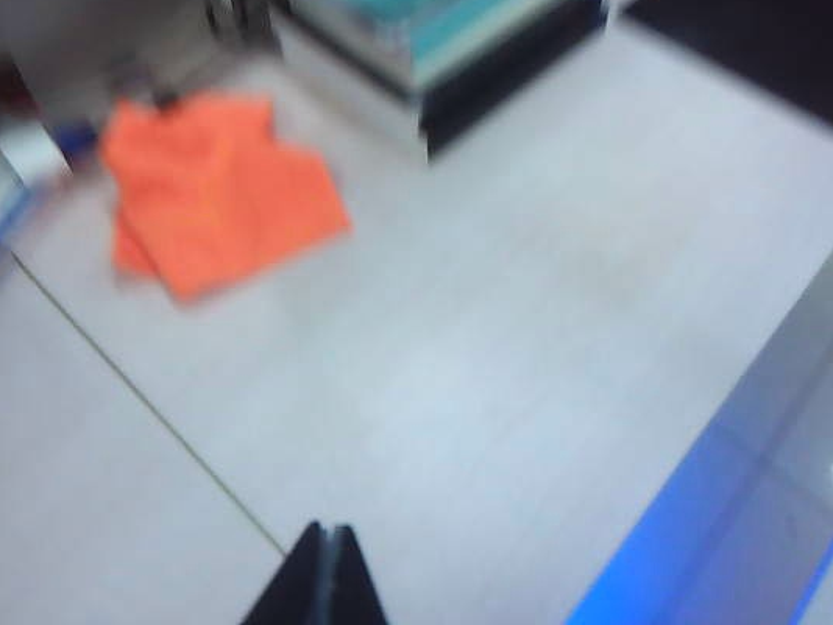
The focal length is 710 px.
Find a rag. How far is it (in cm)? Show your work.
Position in the image: (216, 190)
Endpoints: (116, 207), (331, 178)
Size in pixels = √((331 - 116)² + (207 - 178)²) = 217 px
Actual size ≈ 18.4 cm
Distance from the camera = focal length × actual size / size in pixels = 710 × 18.4 / 217 = 60.2 cm
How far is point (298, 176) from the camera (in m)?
0.634
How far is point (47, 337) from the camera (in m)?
0.555
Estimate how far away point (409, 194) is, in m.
0.649
